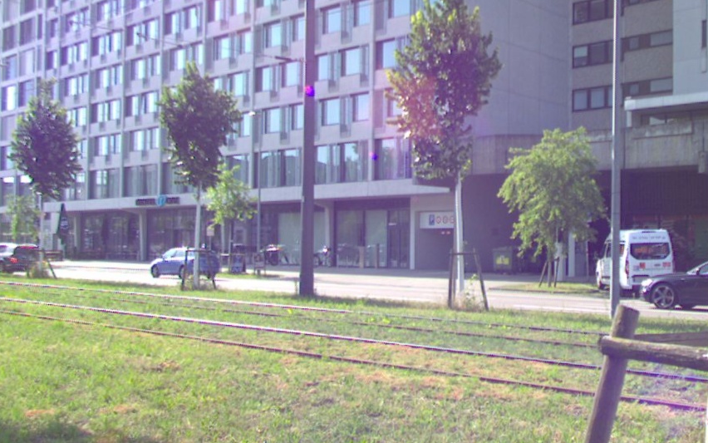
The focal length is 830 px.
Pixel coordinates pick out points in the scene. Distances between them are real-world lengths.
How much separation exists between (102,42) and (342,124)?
1230 inches

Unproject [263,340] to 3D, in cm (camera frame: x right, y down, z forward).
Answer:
(-124, 164, 1191)

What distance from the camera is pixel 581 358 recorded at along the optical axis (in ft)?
31.8

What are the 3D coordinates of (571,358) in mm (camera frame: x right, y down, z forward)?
(2616, 1597, 9753)

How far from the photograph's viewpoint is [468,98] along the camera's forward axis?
17.3 m

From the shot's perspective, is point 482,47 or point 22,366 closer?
point 22,366

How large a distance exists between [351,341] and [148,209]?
56611 millimetres

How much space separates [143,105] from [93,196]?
421 inches

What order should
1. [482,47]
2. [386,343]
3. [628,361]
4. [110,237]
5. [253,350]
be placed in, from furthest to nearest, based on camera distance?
1. [110,237]
2. [482,47]
3. [386,343]
4. [253,350]
5. [628,361]

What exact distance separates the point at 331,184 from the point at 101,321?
119 ft

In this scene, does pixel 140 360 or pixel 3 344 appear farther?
pixel 3 344

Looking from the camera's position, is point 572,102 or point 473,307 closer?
point 473,307

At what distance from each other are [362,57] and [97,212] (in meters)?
32.5

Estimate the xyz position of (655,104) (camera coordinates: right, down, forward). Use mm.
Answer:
(15416, -5823, 40998)

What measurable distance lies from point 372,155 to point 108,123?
3209 centimetres

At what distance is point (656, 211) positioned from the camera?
4166 cm

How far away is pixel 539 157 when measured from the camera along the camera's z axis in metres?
31.6

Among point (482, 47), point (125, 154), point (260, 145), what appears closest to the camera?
point (482, 47)

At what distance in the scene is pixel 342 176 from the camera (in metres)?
50.9

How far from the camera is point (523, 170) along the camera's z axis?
3271cm

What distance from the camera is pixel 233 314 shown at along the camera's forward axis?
1611 cm

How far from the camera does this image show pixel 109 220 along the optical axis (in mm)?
75242

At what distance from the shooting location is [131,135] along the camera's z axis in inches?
2701
